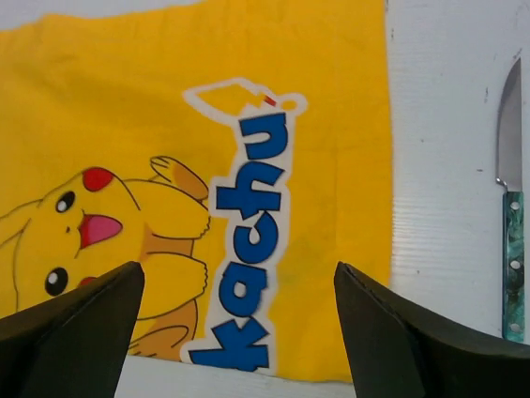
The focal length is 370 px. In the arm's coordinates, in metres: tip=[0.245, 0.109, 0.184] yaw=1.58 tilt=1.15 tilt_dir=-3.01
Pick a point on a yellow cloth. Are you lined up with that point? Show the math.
Yellow cloth: at (108, 133)
Where the gripper would land if it went straight down: (302, 299)
Error right in the image ~ -0.208 m
Error up in the image ~ 0.181 m
Image right, in the arm's axes = (cos(yaw), sin(yaw)) = (cos(1.58), sin(1.58)) = (-0.009, 1.000)
Image up, in the arm's axes = (-sin(yaw), cos(yaw)) = (-1.000, -0.009)
Move = error right * image right + error up * image up = -0.208 * (-0.009, 1.000) + 0.181 * (-1.000, -0.009) = (-0.179, -0.210) m
New position = tip + move = (0.245, 0.109) + (-0.179, -0.210) = (0.066, -0.101) m
Distance to move = sqrt((-0.179)**2 + (-0.210)**2) = 0.276 m
Lined up (within 0.02 m)? 0.276 >= 0.02, so no
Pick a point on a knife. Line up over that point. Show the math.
Knife: at (508, 163)
Where the gripper would land if it went straight down: (302, 299)
Error right in the image ~ 0.169 m
Error up in the image ~ 0.103 m
Image right, in the arm's axes = (cos(yaw), sin(yaw)) = (cos(1.58), sin(1.58)) = (-0.009, 1.000)
Image up, in the arm's axes = (-sin(yaw), cos(yaw)) = (-1.000, -0.009)
Move = error right * image right + error up * image up = 0.169 * (-0.009, 1.000) + 0.103 * (-1.000, -0.009) = (-0.105, 0.168) m
New position = tip + move = (0.245, 0.109) + (-0.105, 0.168) = (0.140, 0.277) m
Distance to move = sqrt((-0.105)**2 + 0.168**2) = 0.198 m
Lined up before the move (within 0.02 m)? 0.198 >= 0.02, so no
